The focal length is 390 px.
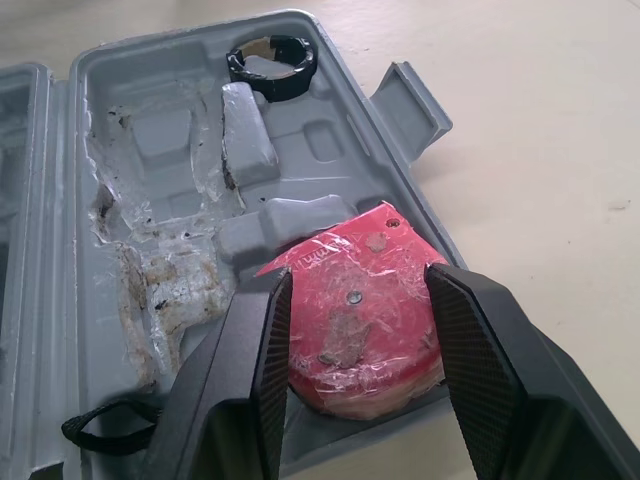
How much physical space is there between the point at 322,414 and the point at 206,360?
0.06 metres

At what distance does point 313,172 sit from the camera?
16.4cm

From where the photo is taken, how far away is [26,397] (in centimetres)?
11.3

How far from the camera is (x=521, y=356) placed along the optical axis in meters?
0.06

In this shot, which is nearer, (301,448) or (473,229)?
(301,448)

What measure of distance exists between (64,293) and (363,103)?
0.14m

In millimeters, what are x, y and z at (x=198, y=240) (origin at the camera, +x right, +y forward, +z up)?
(-47, 150, 0)

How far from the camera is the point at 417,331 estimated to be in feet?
0.34

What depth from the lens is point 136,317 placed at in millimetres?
128

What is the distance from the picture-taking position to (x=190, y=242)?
0.15 meters

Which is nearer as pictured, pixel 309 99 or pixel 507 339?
pixel 507 339

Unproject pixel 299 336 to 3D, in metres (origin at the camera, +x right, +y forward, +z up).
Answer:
(-0.006, 0.105, -0.026)

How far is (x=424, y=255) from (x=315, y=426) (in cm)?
5.7

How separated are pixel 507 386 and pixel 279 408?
0.04 m

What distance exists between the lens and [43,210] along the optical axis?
5.56 inches

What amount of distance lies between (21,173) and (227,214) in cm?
9.5

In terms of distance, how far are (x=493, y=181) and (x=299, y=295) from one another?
0.11 metres

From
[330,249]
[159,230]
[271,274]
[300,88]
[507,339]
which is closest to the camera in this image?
[507,339]

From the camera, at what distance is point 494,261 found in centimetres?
15.3

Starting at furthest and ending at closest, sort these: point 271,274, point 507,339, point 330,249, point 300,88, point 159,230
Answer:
point 300,88 > point 159,230 > point 330,249 > point 271,274 > point 507,339

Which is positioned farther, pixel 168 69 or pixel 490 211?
pixel 168 69

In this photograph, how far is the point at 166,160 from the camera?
0.17 metres

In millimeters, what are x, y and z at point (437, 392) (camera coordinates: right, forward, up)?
(31, 104, -41)
